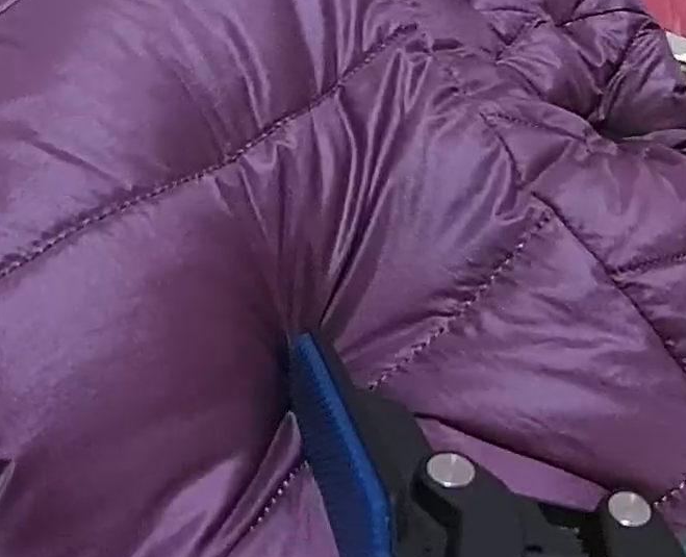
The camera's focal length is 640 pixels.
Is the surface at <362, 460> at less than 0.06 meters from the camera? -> No.
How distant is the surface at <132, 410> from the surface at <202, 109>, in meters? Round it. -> 0.06 meters.
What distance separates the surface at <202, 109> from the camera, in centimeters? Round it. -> 12 centimeters.
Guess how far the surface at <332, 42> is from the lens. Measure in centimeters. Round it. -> 14 centimeters.
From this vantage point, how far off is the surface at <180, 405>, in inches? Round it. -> 4 inches.
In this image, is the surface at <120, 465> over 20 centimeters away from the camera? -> No.
